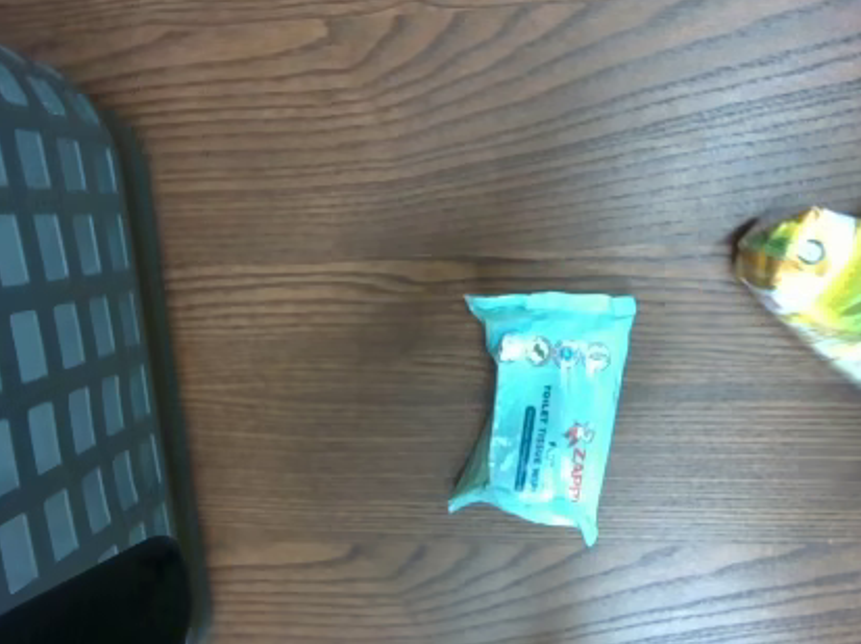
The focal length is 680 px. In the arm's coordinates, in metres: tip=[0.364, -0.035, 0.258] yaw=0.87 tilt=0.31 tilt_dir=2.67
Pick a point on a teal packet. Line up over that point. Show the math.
Teal packet: pixel (557, 334)
Spot straight below the gripper: (567, 328)
Error right in the image ≈ -0.005 m
Error up in the image ≈ -0.003 m
Image right, in the arm's axes = (cos(yaw), sin(yaw)) = (cos(0.87), sin(0.87)) = (0.645, 0.764)
Image up, in the arm's axes = (-sin(yaw), cos(yaw)) = (-0.764, 0.645)
Move = error right * image right + error up * image up = -0.005 * (0.645, 0.764) + (-0.003) * (-0.764, 0.645) = (-0.001, -0.006) m
Target = tip + move = (0.364, -0.035) + (-0.001, -0.006) = (0.363, -0.041) m
Length of the move = sqrt((-0.001)^2 + (-0.006)^2) = 0.006 m
Already lined up (within 0.02 m)? 0.006 < 0.02, so yes
